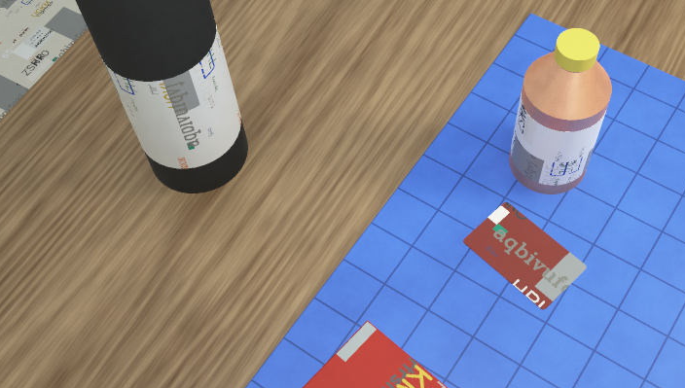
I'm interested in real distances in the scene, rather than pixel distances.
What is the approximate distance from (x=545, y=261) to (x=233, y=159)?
273 millimetres

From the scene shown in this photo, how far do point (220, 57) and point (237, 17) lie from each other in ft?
0.700

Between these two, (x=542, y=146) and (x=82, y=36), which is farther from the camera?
(x=82, y=36)

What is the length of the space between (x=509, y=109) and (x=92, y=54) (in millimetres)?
402

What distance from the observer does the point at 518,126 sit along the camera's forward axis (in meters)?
0.688

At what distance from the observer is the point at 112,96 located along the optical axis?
0.809 m

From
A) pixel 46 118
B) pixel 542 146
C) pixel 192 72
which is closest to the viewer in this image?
pixel 192 72

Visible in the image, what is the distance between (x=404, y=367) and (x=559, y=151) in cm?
27.9

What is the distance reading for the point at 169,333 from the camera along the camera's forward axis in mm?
683

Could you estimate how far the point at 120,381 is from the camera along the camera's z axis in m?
0.664

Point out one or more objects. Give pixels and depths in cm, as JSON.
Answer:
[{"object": "card", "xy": [524, 255], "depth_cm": 69.5}, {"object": "bottle", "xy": [559, 115], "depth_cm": 63.3}]

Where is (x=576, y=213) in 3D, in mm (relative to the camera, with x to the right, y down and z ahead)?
(193, 16, 713)

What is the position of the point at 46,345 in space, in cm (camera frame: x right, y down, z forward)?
(-23.3, 11.9, 68.3)

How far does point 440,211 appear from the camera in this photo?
2.366 feet

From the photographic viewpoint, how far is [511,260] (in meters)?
0.693

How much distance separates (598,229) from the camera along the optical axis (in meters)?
0.704

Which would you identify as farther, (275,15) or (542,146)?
(275,15)

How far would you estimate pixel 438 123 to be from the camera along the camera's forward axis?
2.530 feet
